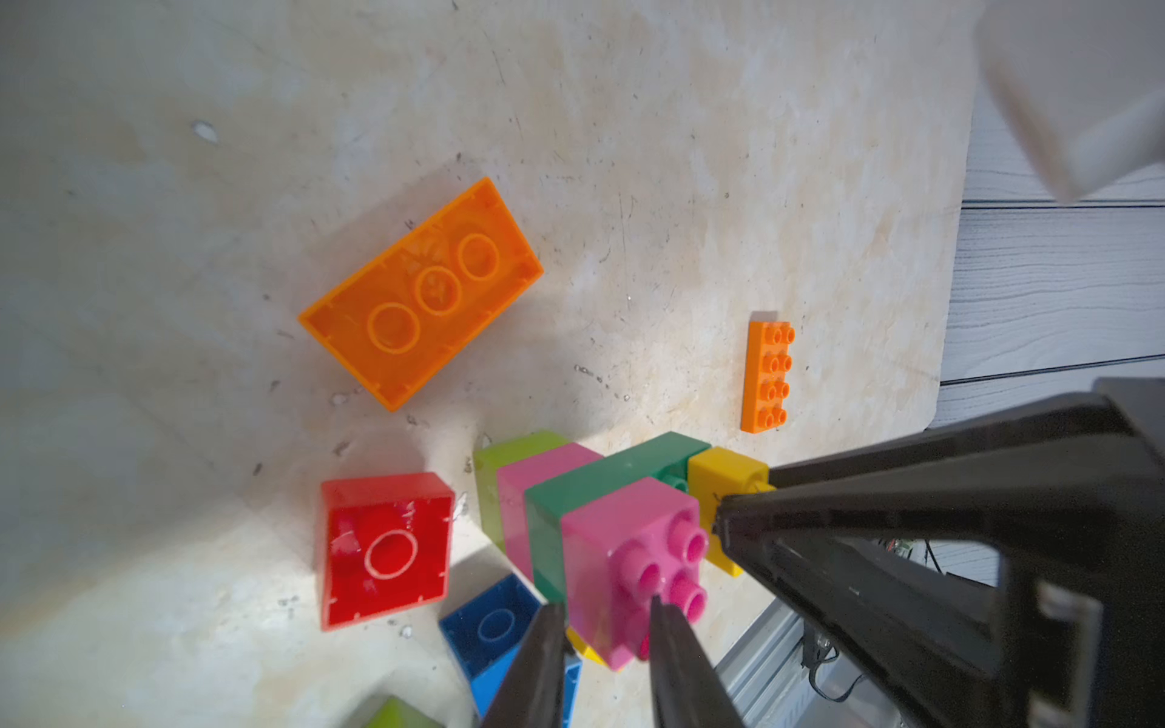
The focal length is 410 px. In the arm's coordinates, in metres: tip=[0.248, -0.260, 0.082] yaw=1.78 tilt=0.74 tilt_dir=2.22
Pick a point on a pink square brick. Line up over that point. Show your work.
Pink square brick: at (624, 547)
Where the gripper would land: (597, 616)
Error right in the image ~ 0.002 m
Error up in the image ~ 0.019 m
Image right, in the arm's axes = (cos(yaw), sin(yaw)) = (cos(1.78), sin(1.78)) = (-0.208, 0.978)
Image up, in the arm's axes = (-sin(yaw), cos(yaw)) = (-0.978, -0.208)
Move = error right * image right + error up * image up = 0.002 * (-0.208, 0.978) + 0.019 * (-0.978, -0.208) = (-0.019, -0.002) m
Target = tip + move = (0.248, -0.260) + (-0.019, -0.002) = (0.229, -0.262) m
Distance to move = sqrt((-0.019)**2 + (-0.002)**2) = 0.019 m
Already lined up (within 0.02 m)? 0.019 < 0.02, so yes
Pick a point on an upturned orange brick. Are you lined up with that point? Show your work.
Upturned orange brick: at (421, 292)
Where the gripper would land: (597, 616)
Error right in the image ~ -0.018 m
Error up in the image ~ 0.071 m
Image right, in the arm's axes = (cos(yaw), sin(yaw)) = (cos(1.78), sin(1.78)) = (-0.208, 0.978)
Image up, in the arm's axes = (-sin(yaw), cos(yaw)) = (-0.978, -0.208)
Move = error right * image right + error up * image up = -0.018 * (-0.208, 0.978) + 0.071 * (-0.978, -0.208) = (-0.066, -0.032) m
Target = tip + move = (0.248, -0.260) + (-0.066, -0.032) = (0.182, -0.292) m
Distance to move = sqrt((-0.066)**2 + (-0.032)**2) = 0.073 m
Lined up (within 0.02 m)? 0.073 >= 0.02, so no
